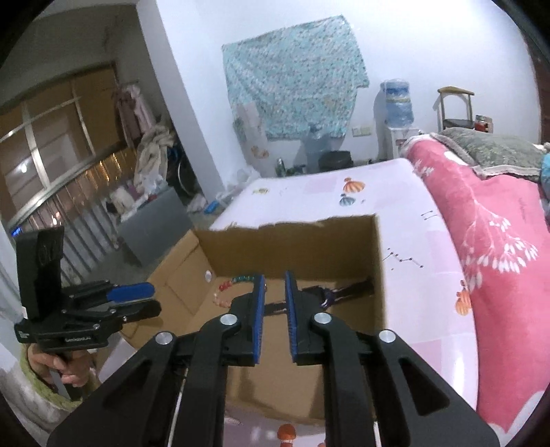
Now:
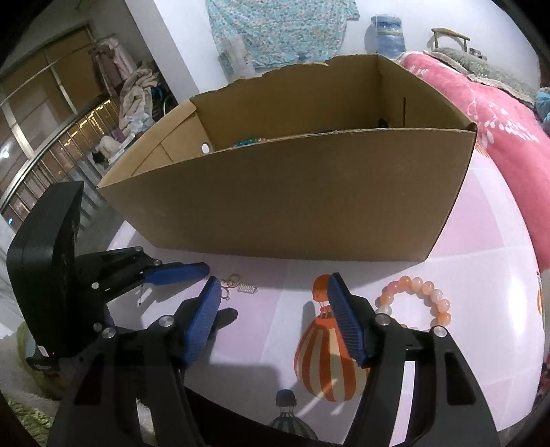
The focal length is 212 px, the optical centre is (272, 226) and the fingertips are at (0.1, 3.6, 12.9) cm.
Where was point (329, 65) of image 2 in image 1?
[323, 226]
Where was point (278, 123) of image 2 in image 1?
[274, 264]
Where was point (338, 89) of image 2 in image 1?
[328, 243]
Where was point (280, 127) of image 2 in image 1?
[276, 267]
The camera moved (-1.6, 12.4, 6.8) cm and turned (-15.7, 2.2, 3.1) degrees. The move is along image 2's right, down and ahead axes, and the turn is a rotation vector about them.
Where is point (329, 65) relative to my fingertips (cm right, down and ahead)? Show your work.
In image 1: (323, 226)
Lens distortion: too large to triangulate
Estimated depth ≈ 20.5 cm
Right of the camera ≈ 7.2 cm
Down from the camera ≈ -20.5 cm
From the fingertips = (right, down, depth) - fingertips = (7.2, -20.5, 20.5) - (0.1, 3.6, 12.9) = (7.1, -24.1, 7.6) cm
Between the fingers? no
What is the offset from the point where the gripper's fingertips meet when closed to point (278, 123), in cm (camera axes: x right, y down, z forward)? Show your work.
In image 1: (274, 264)
Lens distortion: too large to triangulate
Estimated depth ≈ 29.4 cm
Right of the camera ≈ 1.0 cm
Down from the camera ≈ -15.6 cm
From the fingertips = (right, down, depth) - fingertips = (1.0, -15.6, 29.4) - (0.1, 3.6, 12.9) = (0.9, -19.2, 16.5) cm
Between the fingers? no
